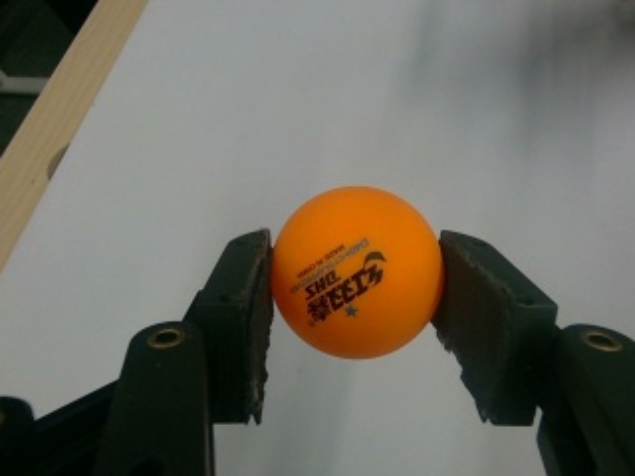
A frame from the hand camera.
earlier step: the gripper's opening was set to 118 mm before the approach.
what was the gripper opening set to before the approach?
118 mm

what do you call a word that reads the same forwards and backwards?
a palindrome

how far away is the surface at 12,282 from the camera in this shot
Give it in cm. Roughly is fine. Return JSON.
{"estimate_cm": 32}

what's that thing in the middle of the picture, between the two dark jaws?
it's an orange ball with dark printing on it, which looks like a ping pong ball.

What's the distance between the surface at 465,74 and the surface at 12,282? Give it in cm. Roughly is fine. Return JSON.
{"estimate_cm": 38}

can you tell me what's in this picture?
a dark gripper is holding an orange ball with printed writing on it above a plain white surface with a wooden edge at the upper left.

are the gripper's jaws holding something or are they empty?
they're holding something, with one jaw pressed against each side of it.

Could you tell me how far apart the surface at 187,145 and the surface at 256,34 really are? Give it in cm. Roughly is fine. Return JSON.
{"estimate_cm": 13}

Not the pixel distance, the real one: how far is the surface at 510,215 from the orange ball at 358,272? Give it in cm. Roughly is fine. Return JSON.
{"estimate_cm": 23}

